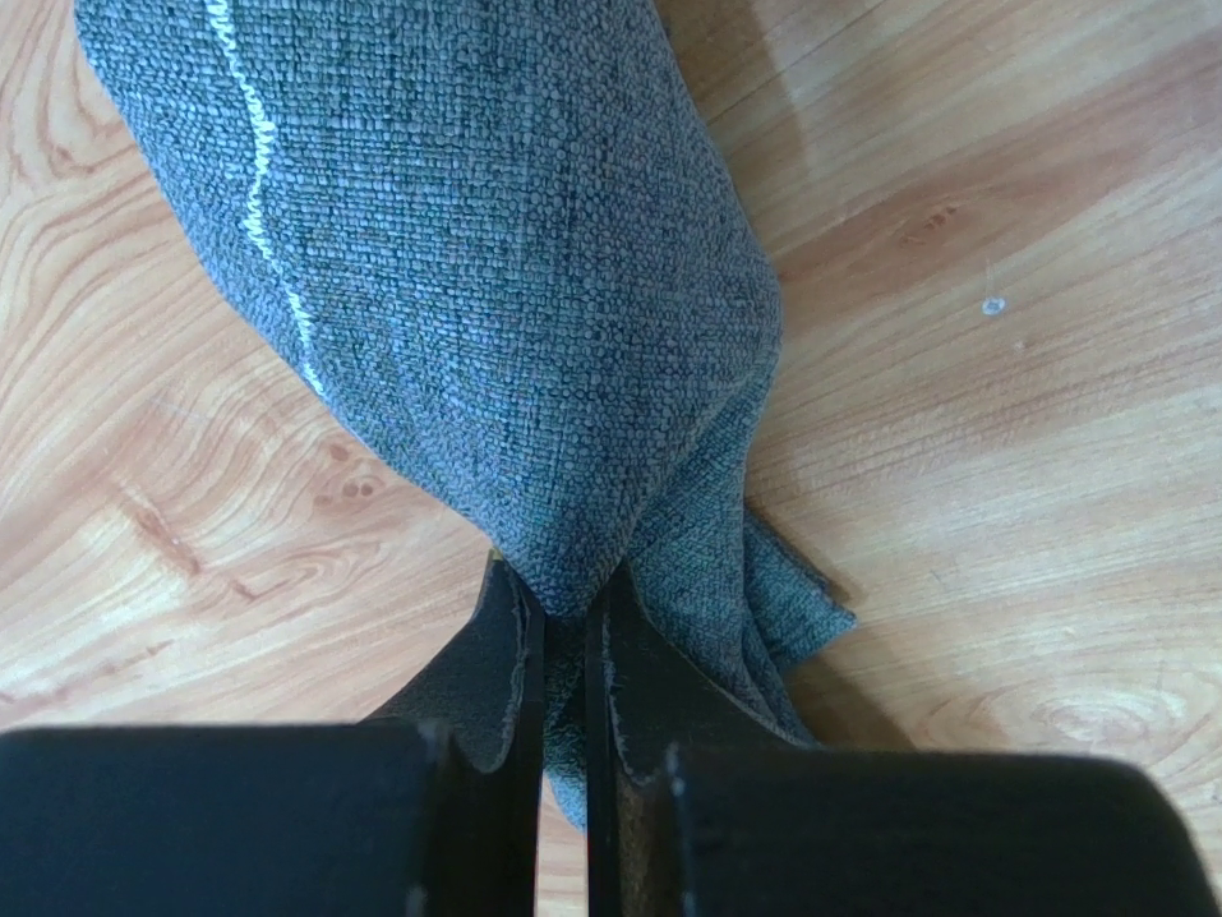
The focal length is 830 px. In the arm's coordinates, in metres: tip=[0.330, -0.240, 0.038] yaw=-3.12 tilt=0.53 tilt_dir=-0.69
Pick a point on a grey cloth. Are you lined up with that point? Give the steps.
Grey cloth: at (442, 174)
Going straight down, the gripper lands at: (630, 490)
Gap right in the image: about -0.009 m
Gap up in the image: about 0.071 m
Image right, in the arm's axes = (cos(yaw), sin(yaw)) = (cos(-3.12), sin(-3.12)) = (-1.000, -0.022)
Image up, in the arm's axes = (-sin(yaw), cos(yaw)) = (0.022, -1.000)
Move = gap right * image right + gap up * image up = -0.009 * (-1.000, -0.022) + 0.071 * (0.022, -1.000) = (0.011, -0.071) m
Target = tip + move = (0.330, -0.240) + (0.011, -0.071) = (0.341, -0.311) m
Length of the move = sqrt(0.011^2 + (-0.071)^2) = 0.072 m
Lined up (within 0.02 m)? 0.072 >= 0.02, so no
